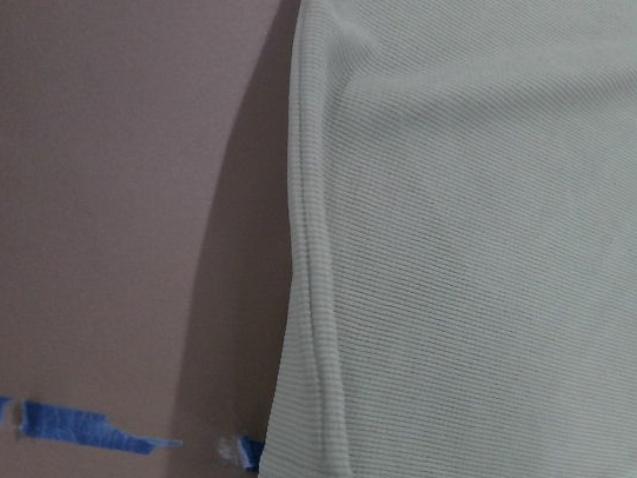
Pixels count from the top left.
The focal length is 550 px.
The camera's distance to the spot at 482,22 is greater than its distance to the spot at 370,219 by 3.9cm.
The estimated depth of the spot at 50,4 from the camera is 17.6cm.
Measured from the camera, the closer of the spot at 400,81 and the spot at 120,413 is the spot at 120,413.
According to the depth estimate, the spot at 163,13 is 19.2cm from the camera.
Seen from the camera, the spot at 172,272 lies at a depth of 18.3cm.
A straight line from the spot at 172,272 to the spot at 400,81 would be 12.1cm long.
